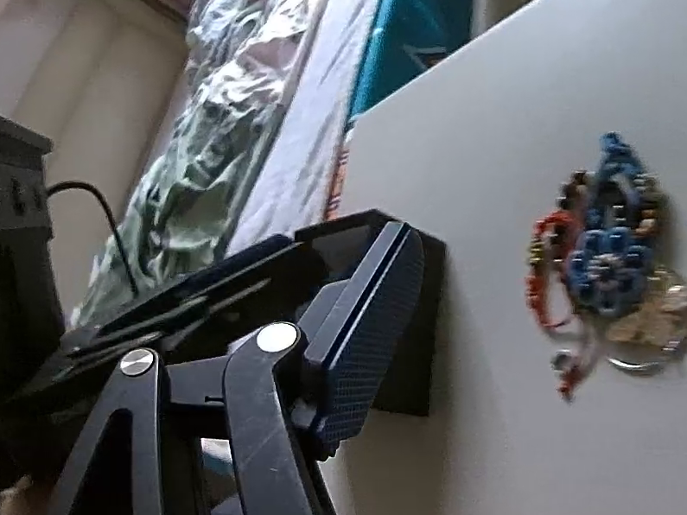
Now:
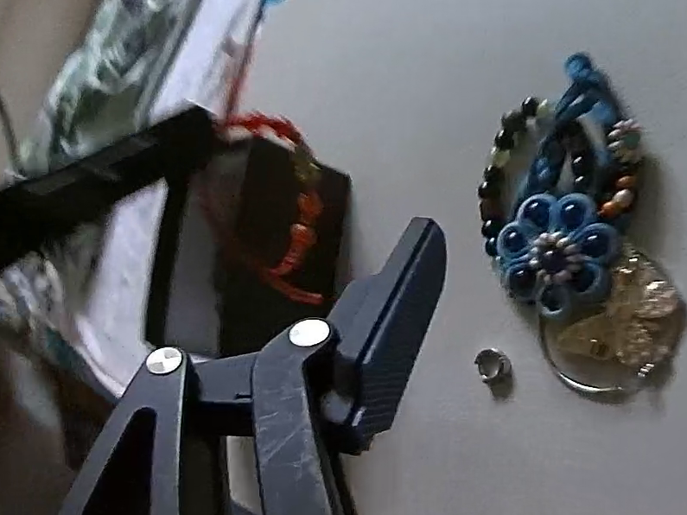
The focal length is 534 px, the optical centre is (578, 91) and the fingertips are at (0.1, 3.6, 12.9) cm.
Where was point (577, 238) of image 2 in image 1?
[622, 257]
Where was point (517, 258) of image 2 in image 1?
[581, 276]
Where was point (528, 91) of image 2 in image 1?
[578, 164]
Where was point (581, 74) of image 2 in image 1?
[612, 147]
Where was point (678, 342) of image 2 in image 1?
out of view
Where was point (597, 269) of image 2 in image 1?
[638, 276]
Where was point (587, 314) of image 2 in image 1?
[629, 312]
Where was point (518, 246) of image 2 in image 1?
[581, 267]
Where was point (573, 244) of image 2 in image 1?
[620, 261]
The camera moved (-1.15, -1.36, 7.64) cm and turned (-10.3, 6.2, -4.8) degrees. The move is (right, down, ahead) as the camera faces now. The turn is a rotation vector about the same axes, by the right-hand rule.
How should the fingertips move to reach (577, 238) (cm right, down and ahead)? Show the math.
Same point in image 1: (622, 257)
Lens distortion: small
With the camera's turn undone = (622, 257) rotated by (10.3, -6.2, 4.8) degrees = (554, 157)
Shift in y = 157 - 238 = -81 px
Pixels from centre = 157 - 91 = 66 px
Depth = (focal length * move down - pixels from centre * move ahead) / shift = (534 * (-1.36) - 66 * 7.64) / (-81) = (-726.24 - 504.24) / (-81) = -1230.48 / (-81) = 15.2 cm
Right of the camera = (x - centre x) * depth / focal length = (577 - 578) * 15.2 / 534 = 0.0 cm
Down from the camera = (y - centre y) * depth / focal length = (238 - 91) * 15.2 / 534 = 4.2 cm
From the fingertips = (right, down, depth) - fingertips = (0.0, 4.2, 15.2) - (0.1, 3.6, 12.9) = (-0.1, 0.6, 2.3) cm
Between the fingers? no
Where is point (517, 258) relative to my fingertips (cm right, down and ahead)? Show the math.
Same point in image 1: (581, 276)
Lens distortion: small
With the camera's turn undone = (581, 276) rotated by (10.3, -6.2, 4.8) degrees = (513, 172)
Shift in y = 172 - 258 = -86 px
Pixels from centre = 172 - 91 = 81 px
Depth = (focal length * move down - pixels from centre * move ahead) / shift = (534 * (-1.36) - 81 * 7.64) / (-86) = (-726.24 - 618.84) / (-86) = -1345.08 / (-86) = 15.6 cm
Right of the camera: about -1.8 cm
Down from the camera: about 5.1 cm
From the fingertips = (right, down, depth) - fingertips = (-1.8, 5.1, 15.6) - (0.1, 3.6, 12.9) = (-1.9, 1.5, 2.7) cm
Between the fingers? no
